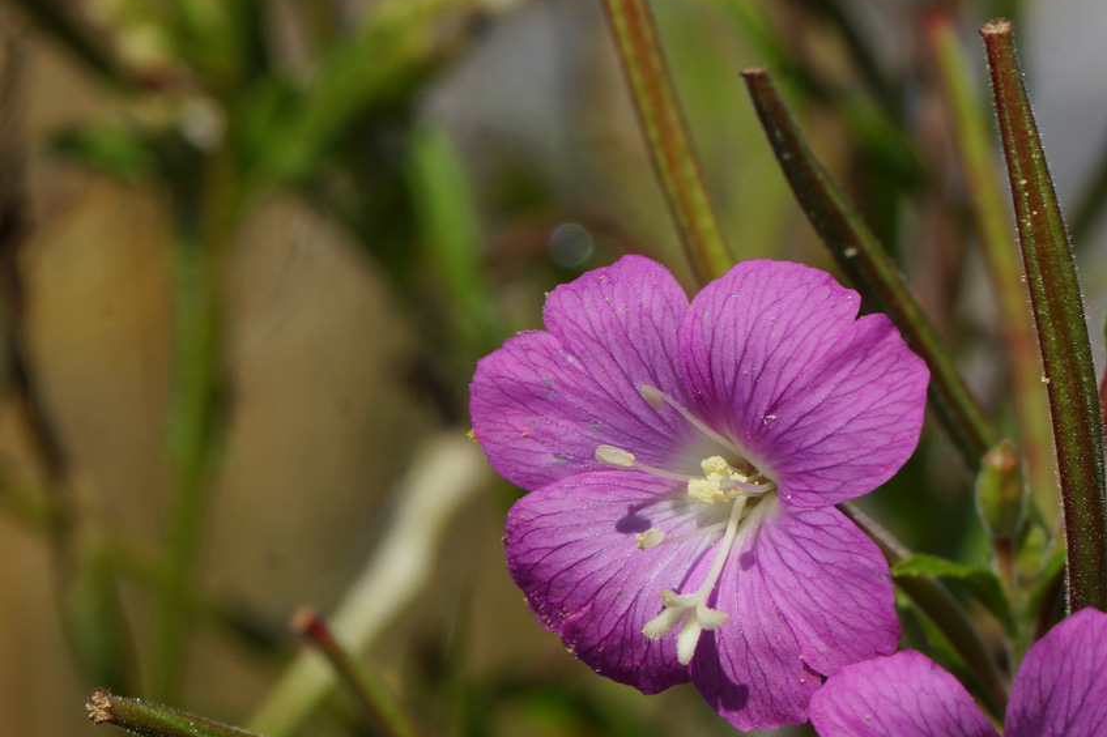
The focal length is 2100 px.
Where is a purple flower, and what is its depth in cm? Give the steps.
Position in the image: (701, 478)
Endpoints: (630, 256), (791, 723)
Apparent span = √((791 - 630)² + (723 - 256)²) = 494 px
True span ≈ 2.5 cm
Depth = focal length × true span / apparent span = 2100 × 2.5 / 494 = 10.6 cm
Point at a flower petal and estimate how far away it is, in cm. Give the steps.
Position in the image: (803, 379)
Endpoints: (703, 288), (897, 467)
Apparent span = √((897 - 703)² + (467 - 288)²) = 264 px
True span ≈ 1.3 cm
Depth = focal length × true span / apparent span = 2100 × 1.3 / 264 = 10.3 cm
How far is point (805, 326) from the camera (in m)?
0.10
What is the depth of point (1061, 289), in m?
0.10
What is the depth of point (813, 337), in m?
0.10
